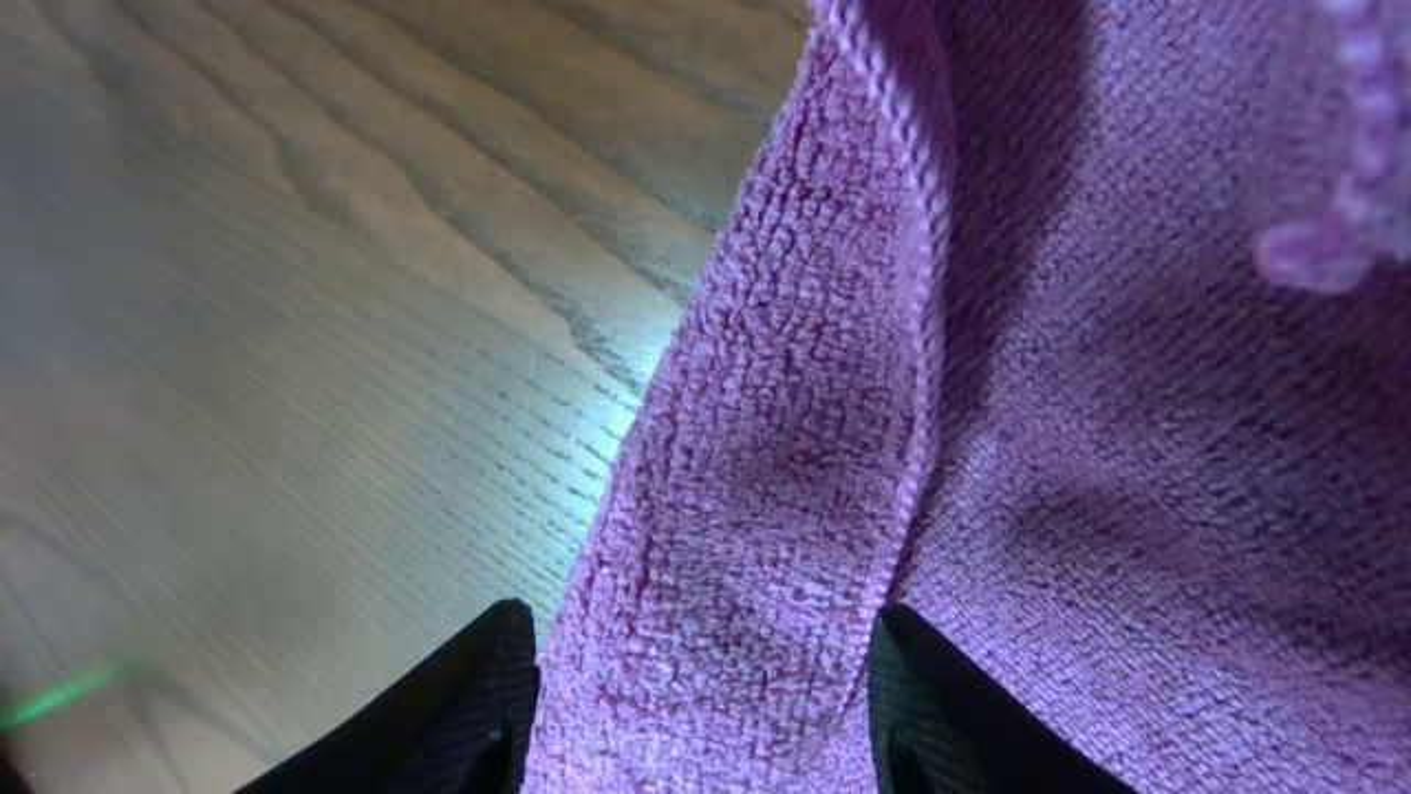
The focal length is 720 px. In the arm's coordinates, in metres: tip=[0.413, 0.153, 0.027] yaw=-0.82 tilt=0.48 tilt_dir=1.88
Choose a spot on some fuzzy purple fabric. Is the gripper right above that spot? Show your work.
Fuzzy purple fabric: pixel (1006, 420)
Where the gripper would land: (768, 569)
Error right in the image ≈ 0.034 m
Error up in the image ≈ 0.029 m
Image right, in the arm's axes = (cos(yaw), sin(yaw)) = (cos(-0.82), sin(-0.82)) = (0.682, -0.731)
Image up, in the arm's axes = (-sin(yaw), cos(yaw)) = (0.731, 0.682)
Move = error right × image right + error up × image up = 0.034 × (0.682, -0.731) + 0.029 × (0.731, 0.682) = (0.044, -0.005) m
Target = tip + move = (0.413, 0.153) + (0.044, -0.005) = (0.457, 0.148) m
Distance to move = √(0.044² + (-0.005)²) = 0.044 m
Lined up (within 0.02 m)? 0.044 ≥ 0.02, so no
